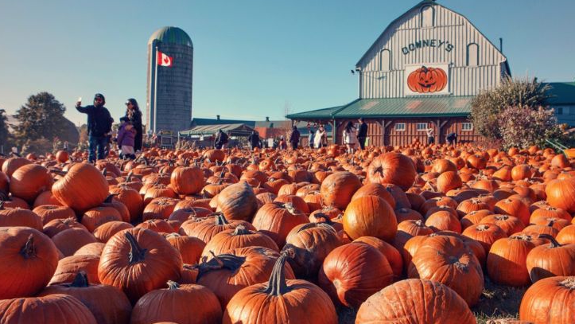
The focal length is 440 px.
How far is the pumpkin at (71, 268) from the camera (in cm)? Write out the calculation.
Edges: (49, 283), (99, 282)
Real size ≈ 30.6 cm
Apparent size = √((99 − 49)² + (283 − 282)²) = 50 px
Distance = focal length × real size ÷ apparent size = 440 × 30.6 ÷ 50 = 269.3 cm
